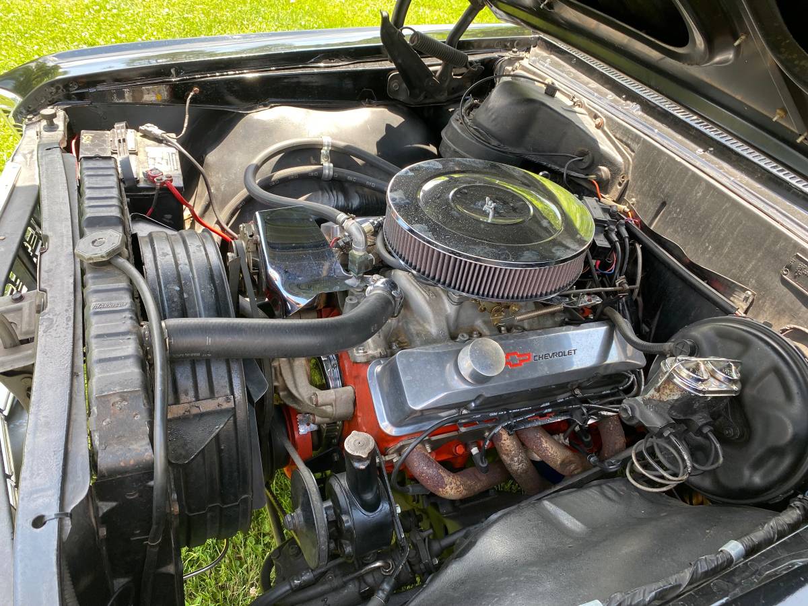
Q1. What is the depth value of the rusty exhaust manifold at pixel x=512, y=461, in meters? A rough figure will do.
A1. About 1.3 meters

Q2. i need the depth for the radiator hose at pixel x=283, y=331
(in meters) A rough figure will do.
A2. About 1.1 meters

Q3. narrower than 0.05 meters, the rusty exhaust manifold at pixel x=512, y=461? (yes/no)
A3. No

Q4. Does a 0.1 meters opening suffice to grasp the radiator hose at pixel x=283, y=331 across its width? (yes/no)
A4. Yes

